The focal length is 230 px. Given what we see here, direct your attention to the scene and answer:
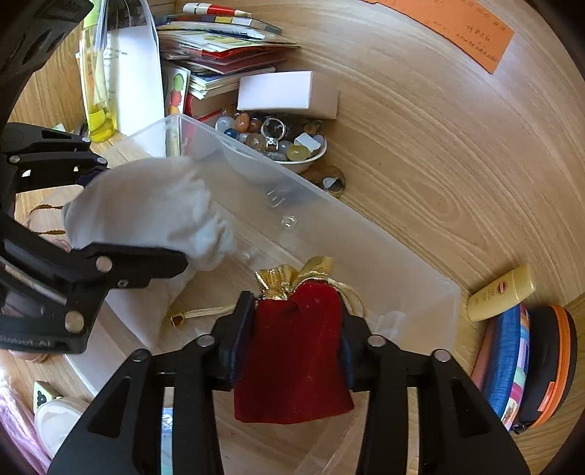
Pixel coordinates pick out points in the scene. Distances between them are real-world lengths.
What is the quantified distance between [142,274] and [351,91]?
229mm

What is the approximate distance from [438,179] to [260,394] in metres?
0.24

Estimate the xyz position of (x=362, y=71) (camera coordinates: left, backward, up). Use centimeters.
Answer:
(-7.0, -16.1, 16.2)

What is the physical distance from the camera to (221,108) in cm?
18.8

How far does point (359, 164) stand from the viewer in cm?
22.9

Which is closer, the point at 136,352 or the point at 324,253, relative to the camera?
the point at 136,352

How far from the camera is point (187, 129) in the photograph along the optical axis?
151mm

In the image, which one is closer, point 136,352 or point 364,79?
point 136,352

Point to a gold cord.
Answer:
[205,312]

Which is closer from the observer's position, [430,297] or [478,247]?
[430,297]

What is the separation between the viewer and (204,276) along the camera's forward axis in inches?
6.33

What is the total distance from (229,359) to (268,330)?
0.03m

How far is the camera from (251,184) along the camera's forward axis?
159 mm

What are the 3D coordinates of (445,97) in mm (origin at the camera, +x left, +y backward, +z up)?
(-139, -133, 129)

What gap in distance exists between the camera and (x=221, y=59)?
0.13 meters

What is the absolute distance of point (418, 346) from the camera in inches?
4.79

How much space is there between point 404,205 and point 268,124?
0.550ft

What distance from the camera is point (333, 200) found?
131mm

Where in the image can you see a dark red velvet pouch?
[296, 351]
